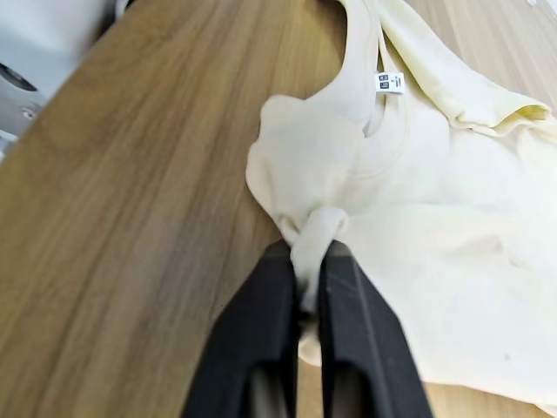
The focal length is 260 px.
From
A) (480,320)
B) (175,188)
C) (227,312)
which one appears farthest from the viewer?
(480,320)

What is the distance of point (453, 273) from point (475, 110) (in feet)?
0.45

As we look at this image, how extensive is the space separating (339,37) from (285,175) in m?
0.14

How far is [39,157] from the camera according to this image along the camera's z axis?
0.281 ft

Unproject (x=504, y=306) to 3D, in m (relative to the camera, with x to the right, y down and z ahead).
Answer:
(0.126, 0.047, 0.151)

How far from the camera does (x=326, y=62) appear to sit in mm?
166

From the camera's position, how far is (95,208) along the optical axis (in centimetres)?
9.0

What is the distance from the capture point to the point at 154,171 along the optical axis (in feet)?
0.33

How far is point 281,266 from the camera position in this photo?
0.242 feet

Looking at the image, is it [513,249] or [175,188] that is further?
[513,249]

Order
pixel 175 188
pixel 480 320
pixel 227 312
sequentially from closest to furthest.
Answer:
pixel 227 312 < pixel 175 188 < pixel 480 320

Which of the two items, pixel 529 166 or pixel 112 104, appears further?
pixel 529 166

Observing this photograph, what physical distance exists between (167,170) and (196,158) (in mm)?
12

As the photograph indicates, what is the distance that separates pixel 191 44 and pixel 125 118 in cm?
5.7

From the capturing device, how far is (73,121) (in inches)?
3.71

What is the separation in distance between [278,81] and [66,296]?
13.5 centimetres

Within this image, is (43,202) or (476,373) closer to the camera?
(43,202)

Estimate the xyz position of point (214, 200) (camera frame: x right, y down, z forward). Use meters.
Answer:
(-0.028, -0.010, 0.105)

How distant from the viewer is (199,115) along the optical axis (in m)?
0.12

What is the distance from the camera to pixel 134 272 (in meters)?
0.09

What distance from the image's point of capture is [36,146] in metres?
0.09

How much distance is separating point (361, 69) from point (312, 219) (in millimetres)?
129

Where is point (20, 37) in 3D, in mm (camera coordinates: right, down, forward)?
(-106, -75, 102)
